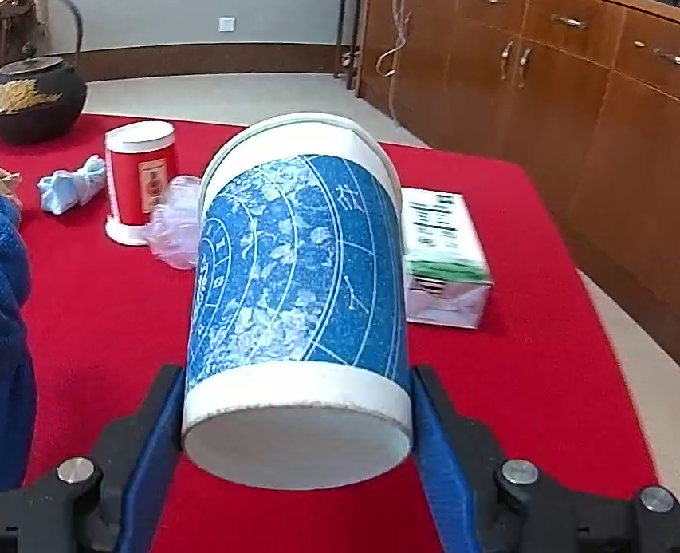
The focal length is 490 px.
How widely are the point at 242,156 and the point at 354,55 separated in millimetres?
2570

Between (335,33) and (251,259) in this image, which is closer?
(251,259)

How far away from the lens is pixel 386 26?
1.992 m

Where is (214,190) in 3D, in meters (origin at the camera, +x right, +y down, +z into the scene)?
(-0.036, -0.024, 0.134)

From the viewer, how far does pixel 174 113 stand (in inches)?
76.58

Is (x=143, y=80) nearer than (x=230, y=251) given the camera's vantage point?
No

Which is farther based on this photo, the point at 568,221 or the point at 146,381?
the point at 568,221

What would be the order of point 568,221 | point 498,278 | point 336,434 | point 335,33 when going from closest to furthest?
point 336,434, point 498,278, point 568,221, point 335,33

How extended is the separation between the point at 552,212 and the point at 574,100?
33.0 cm

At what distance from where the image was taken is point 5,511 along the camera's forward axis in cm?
6.3

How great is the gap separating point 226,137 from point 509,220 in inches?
13.16

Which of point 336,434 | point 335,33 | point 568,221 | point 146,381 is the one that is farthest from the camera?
point 335,33

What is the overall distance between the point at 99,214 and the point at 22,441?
26.9cm

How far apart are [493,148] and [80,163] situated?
1.363m

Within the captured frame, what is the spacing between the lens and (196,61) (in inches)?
97.14

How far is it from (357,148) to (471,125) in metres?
1.631

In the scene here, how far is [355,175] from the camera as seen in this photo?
12.3 centimetres

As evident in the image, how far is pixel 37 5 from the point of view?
191.5cm

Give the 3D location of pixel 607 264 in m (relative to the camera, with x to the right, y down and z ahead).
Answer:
(0.711, -0.023, 1.162)

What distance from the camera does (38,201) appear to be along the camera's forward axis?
0.385 m

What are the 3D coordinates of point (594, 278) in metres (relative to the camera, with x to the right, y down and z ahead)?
(0.699, 0.012, 1.214)

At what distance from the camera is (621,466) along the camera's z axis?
8.78 inches

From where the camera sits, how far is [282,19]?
8.204 feet
